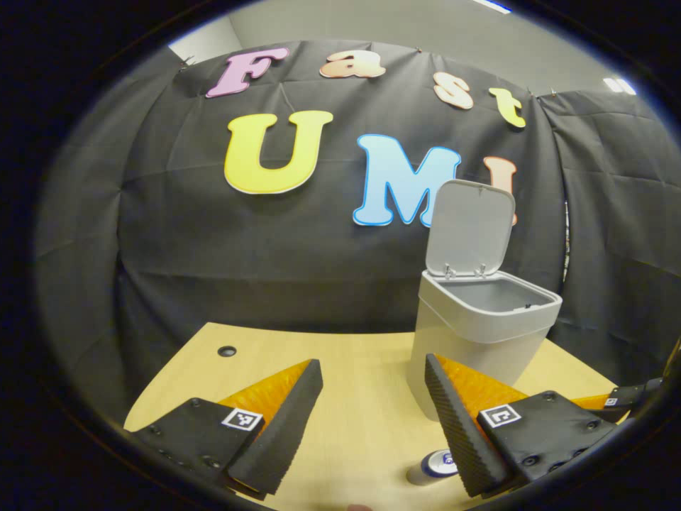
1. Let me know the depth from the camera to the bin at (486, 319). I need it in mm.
It's about 234 millimeters away.
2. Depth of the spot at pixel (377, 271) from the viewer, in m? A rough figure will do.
0.68 meters from the camera.
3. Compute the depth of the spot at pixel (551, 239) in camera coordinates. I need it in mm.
The camera is 659 millimeters from the spot at pixel (551, 239).
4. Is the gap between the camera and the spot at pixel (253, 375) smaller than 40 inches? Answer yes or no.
Yes.
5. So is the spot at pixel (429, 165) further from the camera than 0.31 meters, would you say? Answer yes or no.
Yes.
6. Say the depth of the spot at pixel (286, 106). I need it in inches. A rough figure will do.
It's roughly 22 inches from the lens.
